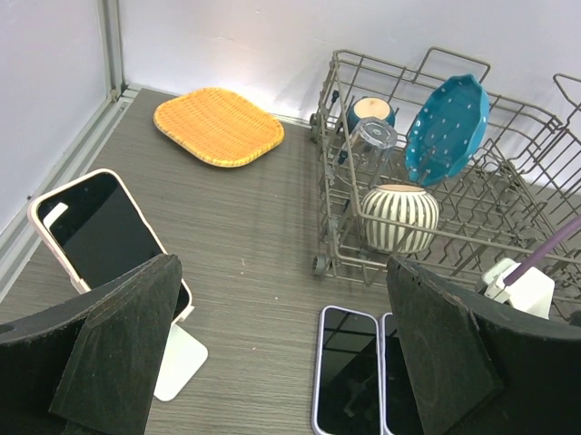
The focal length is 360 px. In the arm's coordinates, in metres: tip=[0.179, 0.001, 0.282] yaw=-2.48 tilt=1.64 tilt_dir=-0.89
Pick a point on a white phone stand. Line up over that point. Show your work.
White phone stand: at (182, 361)
Going straight down, the gripper lands at: (215, 429)
Offset right in the image ≈ -0.043 m
Offset up in the image ≈ 0.059 m
Image right, in the arm's axes = (cos(yaw), sin(yaw)) = (cos(-2.48), sin(-2.48)) = (-0.789, -0.614)
Image up, in the arm's axes = (-sin(yaw), cos(yaw)) = (0.614, -0.789)
Move = offset right × image right + offset up × image up = -0.043 × (-0.789, -0.614) + 0.059 × (0.614, -0.789) = (0.070, -0.020) m
Target = tip + move = (0.179, 0.001) + (0.070, -0.020) = (0.249, -0.019) m
Length of the move = √(0.070² + (-0.020)²) = 0.073 m
Lined up before the move (within 0.02 m)? 0.073 ≥ 0.02, so no
